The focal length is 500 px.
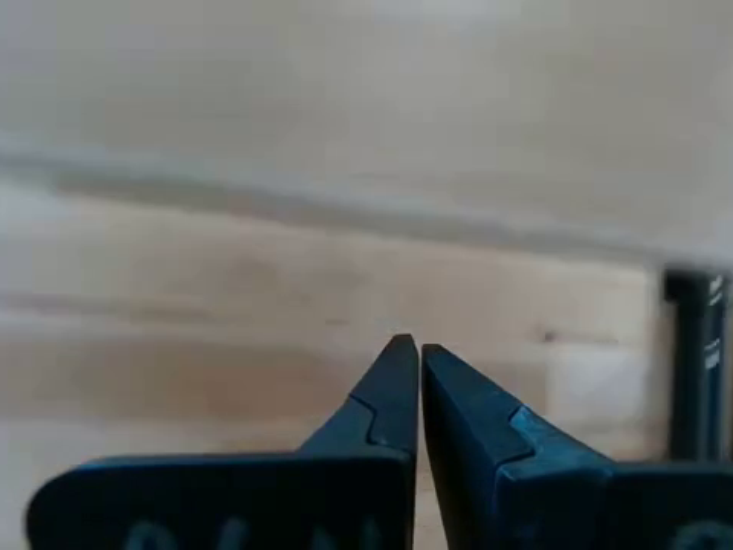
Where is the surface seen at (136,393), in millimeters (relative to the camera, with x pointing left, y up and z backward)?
(96, -49, -209)

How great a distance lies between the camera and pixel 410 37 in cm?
25.1

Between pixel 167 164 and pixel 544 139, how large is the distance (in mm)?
197

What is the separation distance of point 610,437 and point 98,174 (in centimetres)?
29.5

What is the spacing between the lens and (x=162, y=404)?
21.2 centimetres

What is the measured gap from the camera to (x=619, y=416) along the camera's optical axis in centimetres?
28.2

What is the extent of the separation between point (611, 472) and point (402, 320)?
0.210m

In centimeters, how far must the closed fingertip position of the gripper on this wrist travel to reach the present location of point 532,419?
4.1

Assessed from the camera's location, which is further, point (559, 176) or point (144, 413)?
point (559, 176)

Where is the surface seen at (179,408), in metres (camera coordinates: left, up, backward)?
(0.080, -0.057, -0.214)

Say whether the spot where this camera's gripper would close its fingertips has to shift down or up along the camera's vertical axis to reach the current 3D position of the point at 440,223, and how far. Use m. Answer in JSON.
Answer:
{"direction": "up", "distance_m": 0.045}

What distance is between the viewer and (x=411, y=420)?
0.070 meters

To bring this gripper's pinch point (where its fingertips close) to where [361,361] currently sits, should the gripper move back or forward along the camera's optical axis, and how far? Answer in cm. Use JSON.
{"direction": "forward", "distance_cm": 13.0}

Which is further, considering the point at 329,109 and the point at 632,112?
the point at 632,112

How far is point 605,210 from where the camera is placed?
0.934 ft

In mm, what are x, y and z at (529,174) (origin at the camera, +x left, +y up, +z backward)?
(-90, 55, -270)

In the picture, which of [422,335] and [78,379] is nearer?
[78,379]

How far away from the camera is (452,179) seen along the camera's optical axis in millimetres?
256

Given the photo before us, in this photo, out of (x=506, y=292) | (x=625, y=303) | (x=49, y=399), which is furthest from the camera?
(x=625, y=303)

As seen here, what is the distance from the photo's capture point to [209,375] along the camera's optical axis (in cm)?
21.8

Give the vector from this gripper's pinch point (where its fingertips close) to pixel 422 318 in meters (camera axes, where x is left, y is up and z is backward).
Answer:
(-0.014, -0.003, -0.139)

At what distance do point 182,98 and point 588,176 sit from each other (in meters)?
0.220

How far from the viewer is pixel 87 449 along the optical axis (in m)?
0.203

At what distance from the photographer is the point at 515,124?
0.880ft

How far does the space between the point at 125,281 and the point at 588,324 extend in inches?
9.41

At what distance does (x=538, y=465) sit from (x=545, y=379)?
22.8 cm

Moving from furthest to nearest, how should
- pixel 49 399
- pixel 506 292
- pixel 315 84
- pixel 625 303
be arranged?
pixel 625 303 > pixel 506 292 > pixel 315 84 > pixel 49 399
